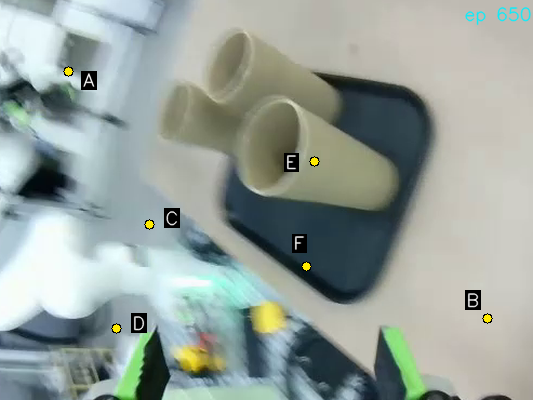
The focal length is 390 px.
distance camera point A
About 345.3 centimetres
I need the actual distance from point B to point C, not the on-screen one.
About 289.1 centimetres
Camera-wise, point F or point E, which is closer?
Point E
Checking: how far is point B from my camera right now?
About 31.4 centimetres
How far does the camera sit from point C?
About 297.8 centimetres
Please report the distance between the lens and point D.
About 341.3 centimetres
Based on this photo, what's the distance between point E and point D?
About 364.2 centimetres
